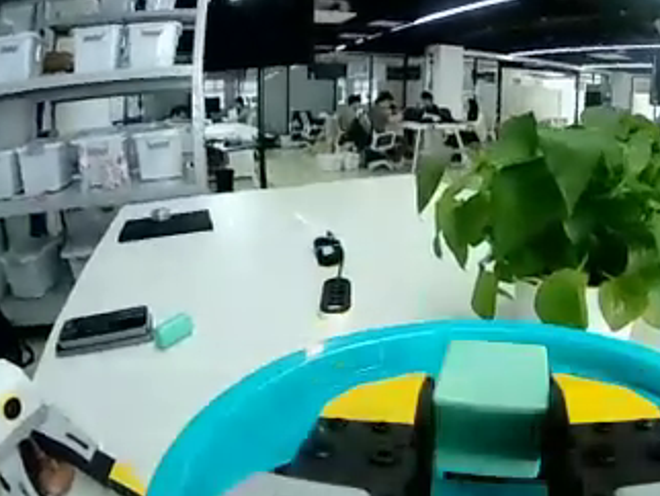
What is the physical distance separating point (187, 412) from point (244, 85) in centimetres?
688.0

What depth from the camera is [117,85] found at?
1935 mm

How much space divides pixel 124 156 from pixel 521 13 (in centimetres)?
484.7

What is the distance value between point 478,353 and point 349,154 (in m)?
6.432

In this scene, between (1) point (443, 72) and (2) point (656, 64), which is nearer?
(2) point (656, 64)

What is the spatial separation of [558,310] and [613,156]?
135 millimetres

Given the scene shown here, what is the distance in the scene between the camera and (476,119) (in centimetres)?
554.7

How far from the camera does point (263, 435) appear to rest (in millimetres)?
138

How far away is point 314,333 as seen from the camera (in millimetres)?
591

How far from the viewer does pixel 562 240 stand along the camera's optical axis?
0.331m

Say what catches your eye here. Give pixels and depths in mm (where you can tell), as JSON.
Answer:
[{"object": "phone", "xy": [105, 328]}, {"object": "small green block", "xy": [173, 328], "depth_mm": 570}]

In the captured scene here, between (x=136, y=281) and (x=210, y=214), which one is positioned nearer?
(x=136, y=281)

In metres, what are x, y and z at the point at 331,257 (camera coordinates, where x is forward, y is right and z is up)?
(0.842, 0.002, -0.018)

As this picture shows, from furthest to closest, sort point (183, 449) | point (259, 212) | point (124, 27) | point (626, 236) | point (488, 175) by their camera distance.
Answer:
1. point (124, 27)
2. point (259, 212)
3. point (488, 175)
4. point (626, 236)
5. point (183, 449)

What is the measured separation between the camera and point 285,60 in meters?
2.068

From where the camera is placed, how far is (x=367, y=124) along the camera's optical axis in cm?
619.1

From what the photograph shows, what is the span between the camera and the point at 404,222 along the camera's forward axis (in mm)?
1080

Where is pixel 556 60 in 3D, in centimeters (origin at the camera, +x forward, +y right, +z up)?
(469.1, 288.4, 247.7)
